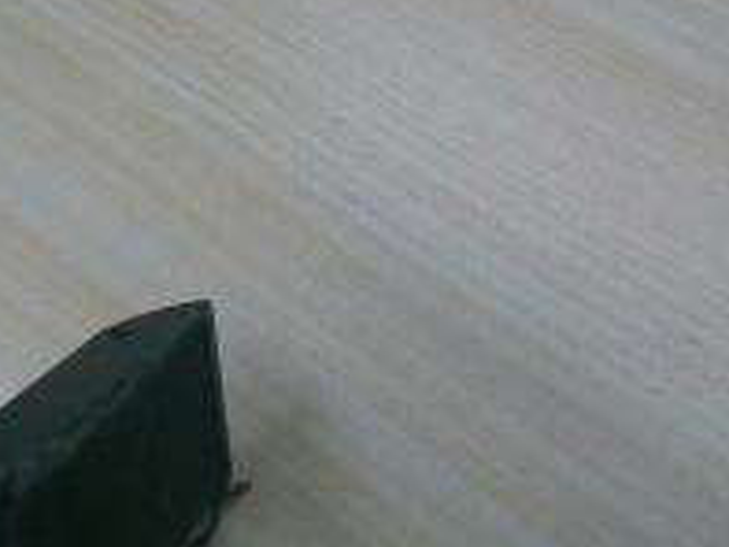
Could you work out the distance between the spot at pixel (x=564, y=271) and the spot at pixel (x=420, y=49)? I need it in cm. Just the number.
4.7

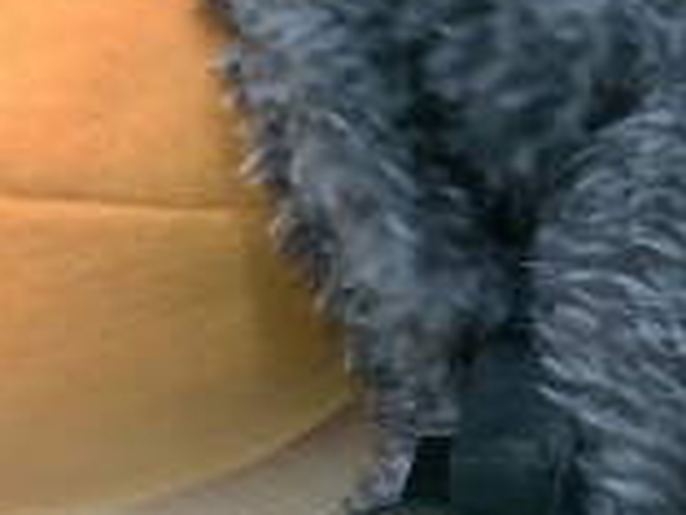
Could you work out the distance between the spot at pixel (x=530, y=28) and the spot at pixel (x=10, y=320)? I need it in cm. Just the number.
5.3

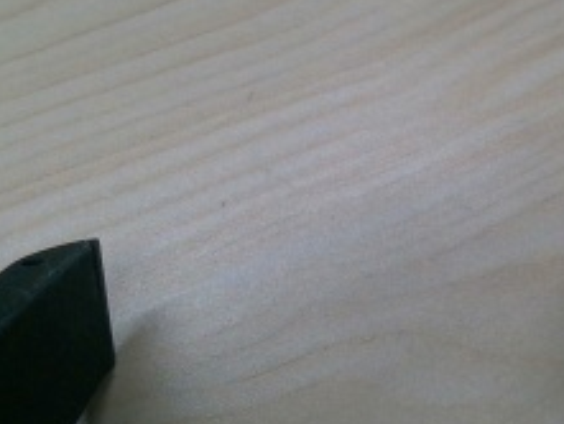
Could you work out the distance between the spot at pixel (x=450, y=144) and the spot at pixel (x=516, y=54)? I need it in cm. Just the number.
3.1

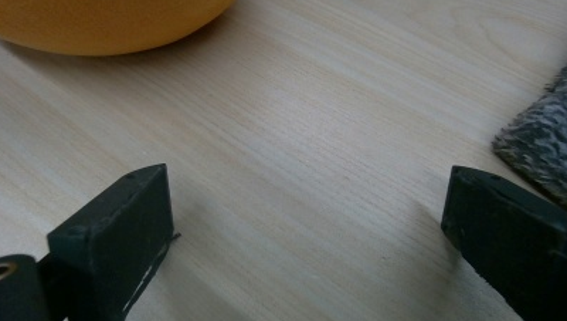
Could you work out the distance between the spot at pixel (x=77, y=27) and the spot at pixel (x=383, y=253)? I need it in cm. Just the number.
12.9

